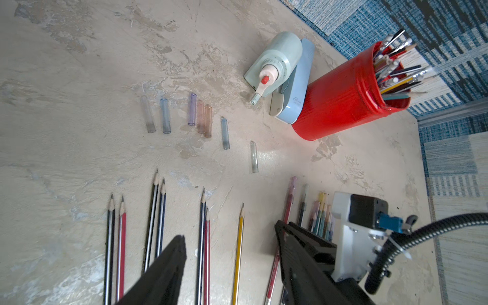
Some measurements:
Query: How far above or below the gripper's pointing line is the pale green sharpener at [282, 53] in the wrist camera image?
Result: Up: 91mm
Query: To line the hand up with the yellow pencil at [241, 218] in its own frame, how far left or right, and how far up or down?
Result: Right: 8mm; down: 113mm
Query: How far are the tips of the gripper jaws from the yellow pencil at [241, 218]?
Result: 164mm
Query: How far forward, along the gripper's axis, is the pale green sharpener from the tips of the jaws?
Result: 219mm
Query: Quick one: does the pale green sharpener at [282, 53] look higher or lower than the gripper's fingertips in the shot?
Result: Higher
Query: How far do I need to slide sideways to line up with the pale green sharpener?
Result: Right: 68mm
